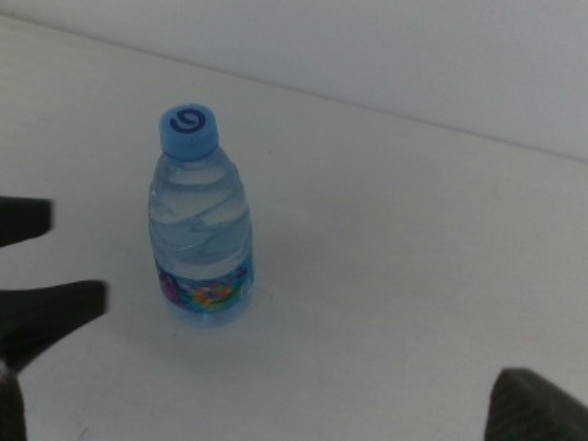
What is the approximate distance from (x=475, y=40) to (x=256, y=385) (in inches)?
12.04

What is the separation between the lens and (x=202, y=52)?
0.710 m

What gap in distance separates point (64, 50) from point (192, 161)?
38.8cm

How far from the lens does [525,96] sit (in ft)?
1.999

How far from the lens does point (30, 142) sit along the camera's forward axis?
64.0 cm

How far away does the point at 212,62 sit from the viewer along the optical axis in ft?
2.344

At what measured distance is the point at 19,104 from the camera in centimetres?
67.2

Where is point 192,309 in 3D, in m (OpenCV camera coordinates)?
(-0.067, 0.059, 0.498)

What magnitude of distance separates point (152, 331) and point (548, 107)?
0.347 meters

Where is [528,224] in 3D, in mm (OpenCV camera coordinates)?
(175, 3, 593)

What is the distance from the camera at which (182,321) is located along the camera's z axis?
1.726ft

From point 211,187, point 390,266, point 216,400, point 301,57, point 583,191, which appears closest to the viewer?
point 211,187

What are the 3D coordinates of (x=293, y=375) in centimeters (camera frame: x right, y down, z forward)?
(-0.1, 10.2, 50.1)

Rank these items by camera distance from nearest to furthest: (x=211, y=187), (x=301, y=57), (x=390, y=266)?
(x=211, y=187)
(x=390, y=266)
(x=301, y=57)

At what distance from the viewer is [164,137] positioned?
0.400 m

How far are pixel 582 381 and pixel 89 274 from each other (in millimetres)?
342

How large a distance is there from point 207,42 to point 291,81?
0.282ft

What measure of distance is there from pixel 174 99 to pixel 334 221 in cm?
20.3

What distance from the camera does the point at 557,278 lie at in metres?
0.559

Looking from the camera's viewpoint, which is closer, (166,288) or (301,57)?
(166,288)

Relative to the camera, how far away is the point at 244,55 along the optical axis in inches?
27.21

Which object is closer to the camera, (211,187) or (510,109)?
(211,187)

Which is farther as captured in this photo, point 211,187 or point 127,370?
point 127,370
